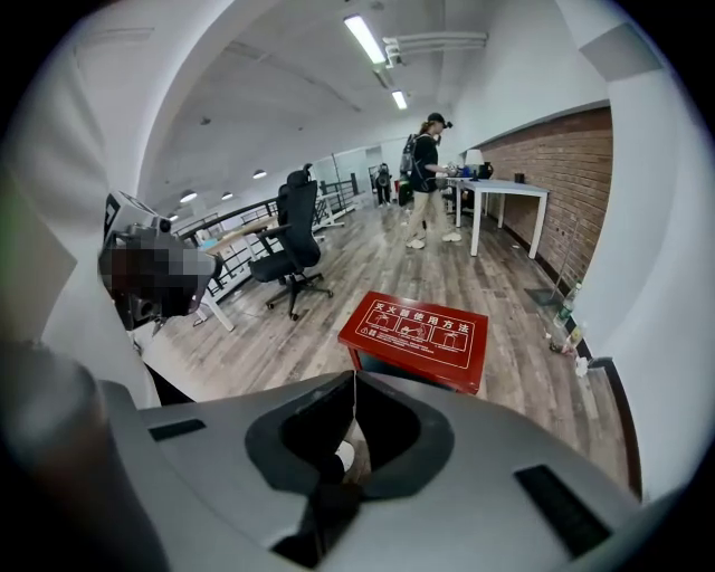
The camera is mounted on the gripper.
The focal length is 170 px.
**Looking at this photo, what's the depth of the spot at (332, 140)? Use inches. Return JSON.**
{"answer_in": 183}

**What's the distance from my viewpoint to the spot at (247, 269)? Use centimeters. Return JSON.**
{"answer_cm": 244}

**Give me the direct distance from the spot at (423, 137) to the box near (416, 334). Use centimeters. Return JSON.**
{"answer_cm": 200}

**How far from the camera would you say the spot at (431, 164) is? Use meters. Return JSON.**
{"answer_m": 1.45}

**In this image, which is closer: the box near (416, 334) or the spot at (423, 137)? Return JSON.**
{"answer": "box near (416, 334)"}

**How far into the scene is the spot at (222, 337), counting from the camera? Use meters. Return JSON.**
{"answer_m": 1.35}

